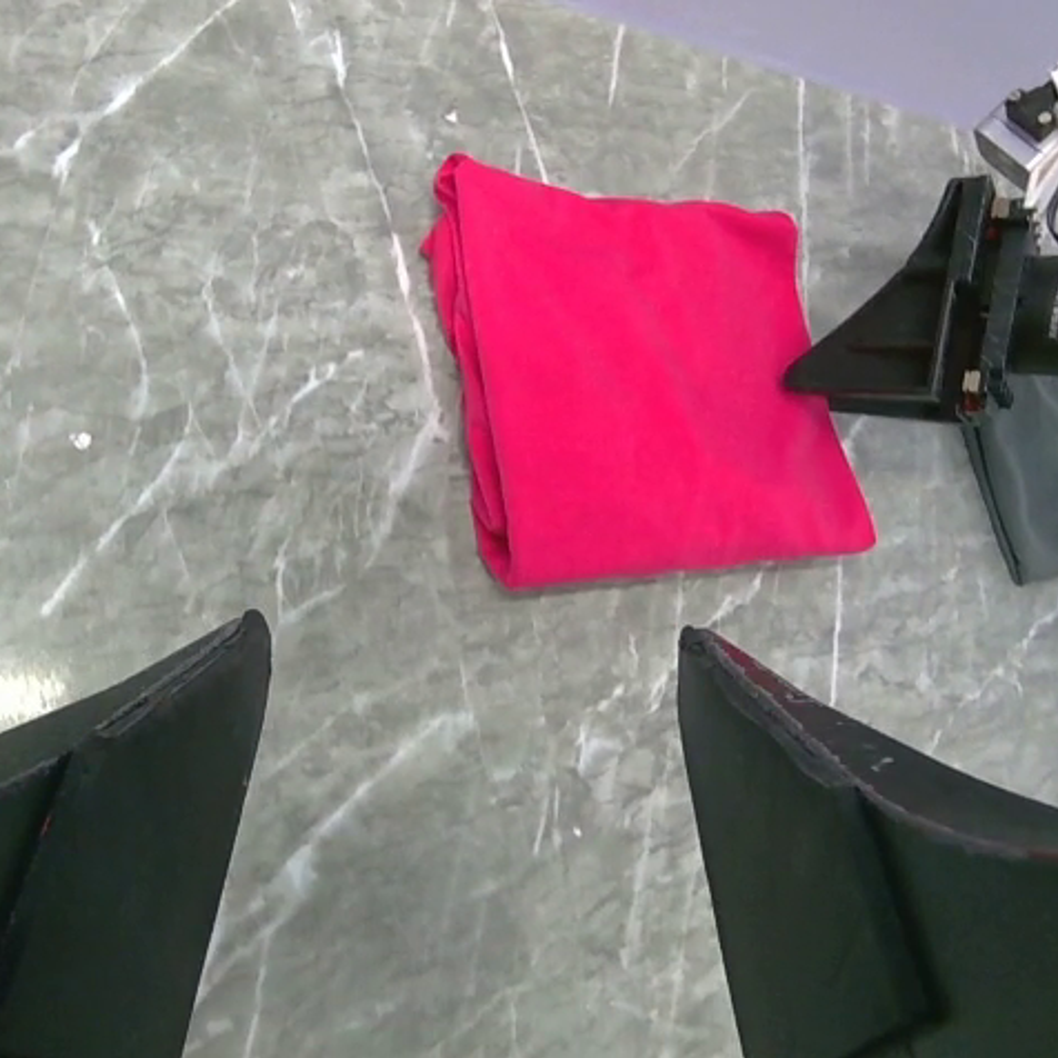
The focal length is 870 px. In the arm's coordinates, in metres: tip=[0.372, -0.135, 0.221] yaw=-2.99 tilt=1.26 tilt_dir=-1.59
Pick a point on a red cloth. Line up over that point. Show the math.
Red cloth: at (625, 334)
Spot straight below the gripper: (239, 745)
Error right in the image ≈ 0.153 m
Error up in the image ≈ 0.199 m
Image right, in the arm's axes = (cos(yaw), sin(yaw)) = (cos(-2.99), sin(-2.99)) = (-0.989, -0.151)
Image up, in the arm's axes = (-sin(yaw), cos(yaw)) = (0.151, -0.989)
Move = error right × image right + error up × image up = 0.153 × (-0.989, -0.151) + 0.199 × (0.151, -0.989) = (-0.121, -0.220) m
New position = tip + move = (0.372, -0.135) + (-0.121, -0.220) = (0.251, -0.355) m
Distance to move = √((-0.121)² + (-0.220)²) = 0.251 m
Lined up to begin with (within 0.02 m)? 0.251 ≥ 0.02, so no
